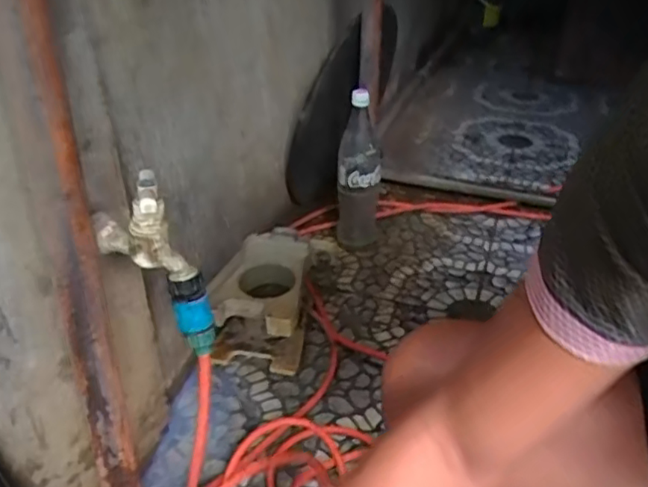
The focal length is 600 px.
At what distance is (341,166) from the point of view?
1.149 m

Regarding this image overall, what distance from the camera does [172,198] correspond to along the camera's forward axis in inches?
34.52

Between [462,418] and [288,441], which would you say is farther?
[288,441]

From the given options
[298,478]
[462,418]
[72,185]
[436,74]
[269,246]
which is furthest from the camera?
[436,74]

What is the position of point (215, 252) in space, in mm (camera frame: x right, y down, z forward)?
(-195, 17, 1077)

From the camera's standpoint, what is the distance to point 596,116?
1.751 m

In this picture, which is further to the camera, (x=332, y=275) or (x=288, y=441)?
(x=332, y=275)

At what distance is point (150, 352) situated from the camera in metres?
0.781

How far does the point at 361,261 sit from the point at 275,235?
7.60 inches

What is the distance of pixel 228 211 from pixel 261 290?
0.501ft

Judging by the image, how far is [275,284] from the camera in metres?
1.042

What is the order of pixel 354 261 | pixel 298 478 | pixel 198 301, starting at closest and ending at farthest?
pixel 198 301 < pixel 298 478 < pixel 354 261

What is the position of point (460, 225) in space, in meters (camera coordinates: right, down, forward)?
(0.300, -0.038, 1.310)

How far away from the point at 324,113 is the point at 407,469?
2.889ft

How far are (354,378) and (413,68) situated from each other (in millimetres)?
1438

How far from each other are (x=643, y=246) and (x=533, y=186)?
127.1 centimetres

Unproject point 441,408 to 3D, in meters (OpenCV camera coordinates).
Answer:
(0.076, 0.108, 0.389)

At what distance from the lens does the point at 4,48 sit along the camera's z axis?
1.318 ft

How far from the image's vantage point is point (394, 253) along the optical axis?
3.999ft

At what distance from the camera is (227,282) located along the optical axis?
100.1cm

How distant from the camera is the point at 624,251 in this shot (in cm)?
27.6

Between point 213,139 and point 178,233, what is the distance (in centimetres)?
16.3

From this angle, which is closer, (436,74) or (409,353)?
(409,353)
